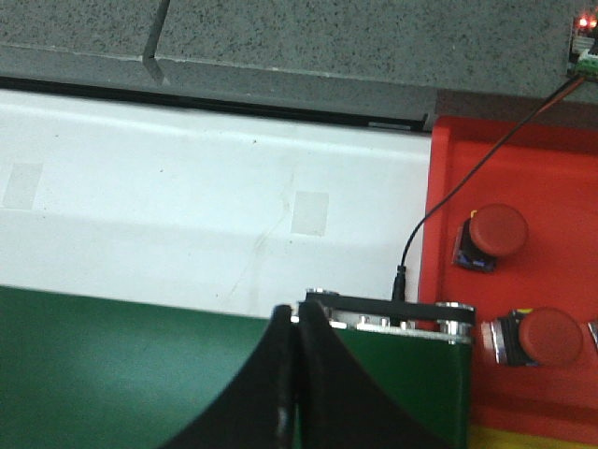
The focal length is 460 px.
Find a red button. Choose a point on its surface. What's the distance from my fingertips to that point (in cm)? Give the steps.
Where the fingertips would meet: at (307, 340), depth: about 11.7 cm
Red button: at (497, 226), depth: about 31.5 cm
Ahead = object depth - fingertip depth = 31.5 - 11.7 = 19.8 cm
Right of the fingertips: about 13.4 cm
Down from the fingertips: about -2.3 cm
Total distance = sqrt(ahead^2 + right^2 + down^2) = sqrt(19.8^2 + 13.4^2 + (-2.3)^2) = 24.0 cm
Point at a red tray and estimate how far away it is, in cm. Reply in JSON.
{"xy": [543, 173], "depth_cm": 40.0}
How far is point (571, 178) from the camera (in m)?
0.397
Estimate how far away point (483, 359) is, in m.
0.359
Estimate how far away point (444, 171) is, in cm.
37.6
